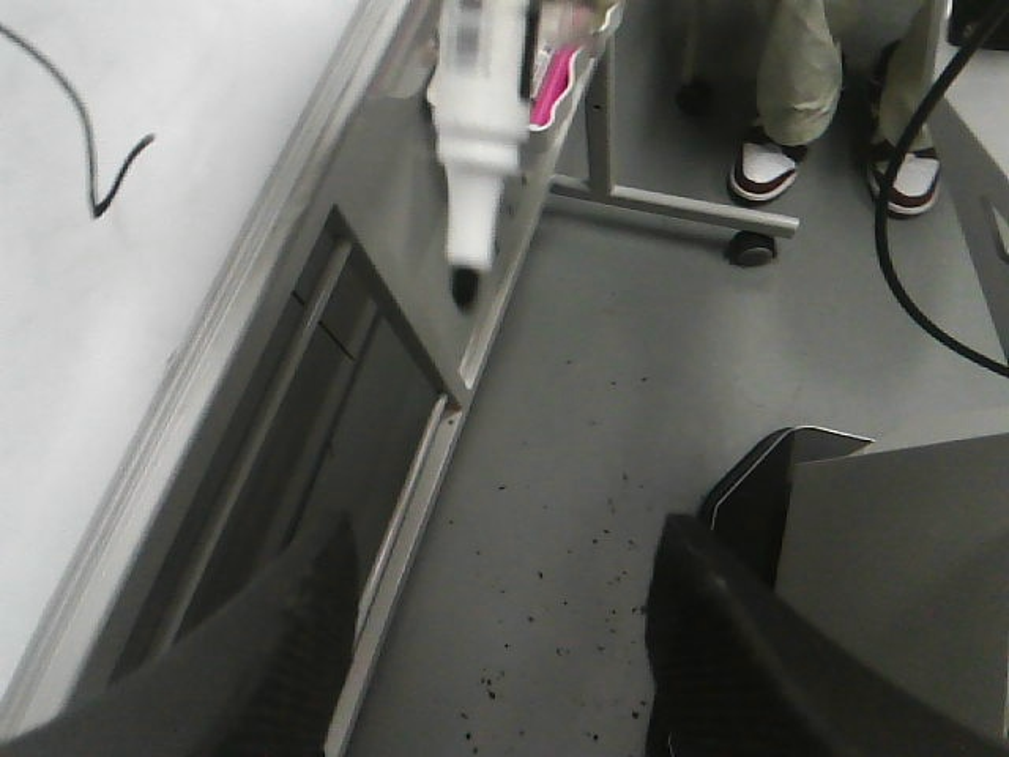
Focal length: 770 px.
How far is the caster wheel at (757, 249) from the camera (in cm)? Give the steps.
Actual span ≈ 6.9 cm
Edges: (727, 249), (776, 249)
Span in the image = 776 - 727 = 49 px
Distance from the camera = focal length · actual span / span in the image = 770 · 6.9 / 49 = 108.4 cm
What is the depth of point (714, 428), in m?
1.084
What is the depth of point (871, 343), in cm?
110.2
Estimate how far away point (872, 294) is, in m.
1.130
